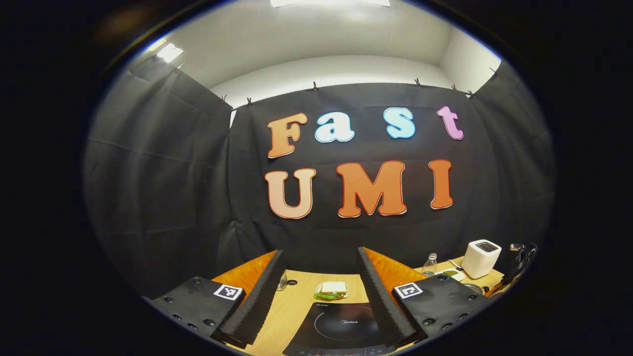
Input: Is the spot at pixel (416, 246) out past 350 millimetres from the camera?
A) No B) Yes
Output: B) Yes
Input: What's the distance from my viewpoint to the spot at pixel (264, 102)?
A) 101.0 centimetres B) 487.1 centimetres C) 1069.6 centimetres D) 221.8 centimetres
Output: A) 101.0 centimetres
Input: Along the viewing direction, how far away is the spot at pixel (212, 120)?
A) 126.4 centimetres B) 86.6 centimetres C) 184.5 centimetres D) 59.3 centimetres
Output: B) 86.6 centimetres
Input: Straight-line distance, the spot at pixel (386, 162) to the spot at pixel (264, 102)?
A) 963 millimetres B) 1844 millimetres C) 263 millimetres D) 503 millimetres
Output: A) 963 millimetres
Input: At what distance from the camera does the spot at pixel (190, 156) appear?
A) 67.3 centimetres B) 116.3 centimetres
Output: A) 67.3 centimetres
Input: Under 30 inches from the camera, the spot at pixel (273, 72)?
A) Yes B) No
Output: B) No
